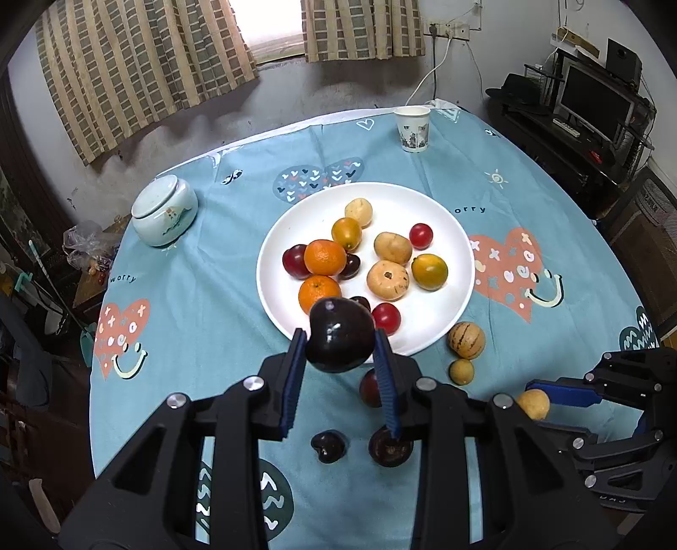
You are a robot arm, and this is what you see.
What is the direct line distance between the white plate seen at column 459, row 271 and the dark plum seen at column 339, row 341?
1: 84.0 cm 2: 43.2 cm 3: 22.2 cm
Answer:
3
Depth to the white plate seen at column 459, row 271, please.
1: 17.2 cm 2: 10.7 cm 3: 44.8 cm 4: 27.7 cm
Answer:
4
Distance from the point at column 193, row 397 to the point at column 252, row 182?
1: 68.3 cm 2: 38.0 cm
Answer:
2
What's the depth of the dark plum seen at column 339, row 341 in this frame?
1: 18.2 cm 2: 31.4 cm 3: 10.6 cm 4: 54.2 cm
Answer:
3
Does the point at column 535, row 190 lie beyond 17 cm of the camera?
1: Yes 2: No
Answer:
1
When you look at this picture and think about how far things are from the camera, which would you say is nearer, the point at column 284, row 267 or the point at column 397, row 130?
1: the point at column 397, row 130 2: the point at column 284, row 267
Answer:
2
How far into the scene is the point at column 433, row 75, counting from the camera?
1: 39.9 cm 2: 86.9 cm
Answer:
2
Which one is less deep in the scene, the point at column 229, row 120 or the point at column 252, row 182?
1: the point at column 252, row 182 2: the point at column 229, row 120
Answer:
1
